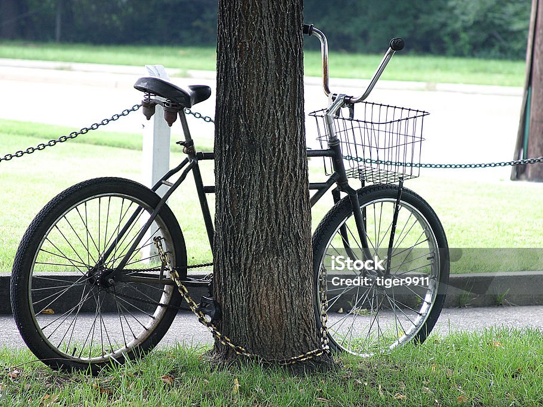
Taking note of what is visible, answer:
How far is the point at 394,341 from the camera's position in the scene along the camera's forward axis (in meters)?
7.23

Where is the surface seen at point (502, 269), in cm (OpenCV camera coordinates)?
(153, 44, 949)

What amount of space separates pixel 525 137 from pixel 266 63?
10692 mm

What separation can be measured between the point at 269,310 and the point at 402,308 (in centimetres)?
295

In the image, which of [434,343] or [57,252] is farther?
[57,252]

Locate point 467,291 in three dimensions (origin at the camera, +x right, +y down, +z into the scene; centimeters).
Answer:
(125, 57, 916)

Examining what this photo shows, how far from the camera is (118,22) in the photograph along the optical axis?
5215 cm

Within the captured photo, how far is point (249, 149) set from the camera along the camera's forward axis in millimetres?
5859

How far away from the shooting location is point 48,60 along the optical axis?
3700cm

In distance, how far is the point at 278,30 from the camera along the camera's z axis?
5696 mm

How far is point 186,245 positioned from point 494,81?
82.4 ft

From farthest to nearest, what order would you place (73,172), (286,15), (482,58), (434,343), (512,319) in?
(482,58) → (73,172) → (512,319) → (434,343) → (286,15)

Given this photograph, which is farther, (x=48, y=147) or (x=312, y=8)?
(x=312, y=8)

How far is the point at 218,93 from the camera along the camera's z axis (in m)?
5.98

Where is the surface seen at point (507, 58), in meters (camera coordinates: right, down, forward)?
(7.44, -4.58, 45.05)

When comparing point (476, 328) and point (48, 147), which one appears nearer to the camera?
point (476, 328)

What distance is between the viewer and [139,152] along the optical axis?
1669cm

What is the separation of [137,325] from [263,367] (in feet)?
6.79

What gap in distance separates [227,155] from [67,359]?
114cm

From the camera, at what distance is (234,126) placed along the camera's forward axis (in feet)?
19.2

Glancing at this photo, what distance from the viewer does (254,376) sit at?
5906mm

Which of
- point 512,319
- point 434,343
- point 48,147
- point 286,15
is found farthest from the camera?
point 48,147

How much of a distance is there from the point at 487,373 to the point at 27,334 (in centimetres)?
205
